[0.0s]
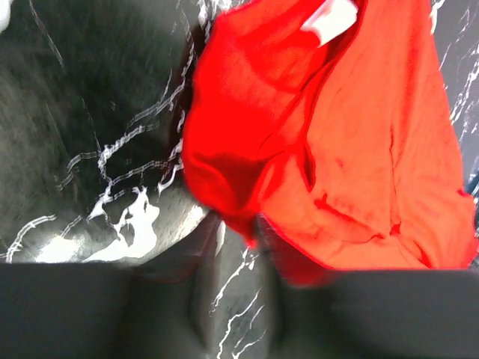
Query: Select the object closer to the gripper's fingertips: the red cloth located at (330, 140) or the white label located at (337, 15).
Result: the red cloth
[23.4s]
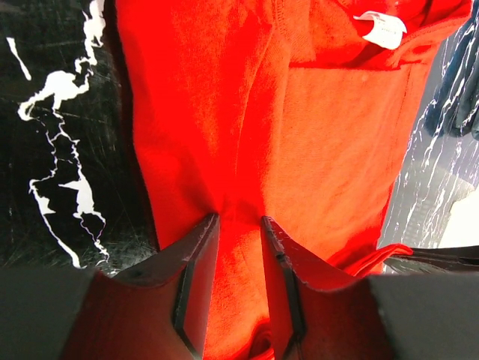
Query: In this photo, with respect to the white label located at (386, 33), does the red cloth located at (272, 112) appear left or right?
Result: left
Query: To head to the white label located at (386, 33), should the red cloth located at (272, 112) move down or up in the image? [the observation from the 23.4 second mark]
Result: up
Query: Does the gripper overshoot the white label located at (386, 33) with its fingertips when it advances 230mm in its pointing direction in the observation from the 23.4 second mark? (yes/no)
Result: yes
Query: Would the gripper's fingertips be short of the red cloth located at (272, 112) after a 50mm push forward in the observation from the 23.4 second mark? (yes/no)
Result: no
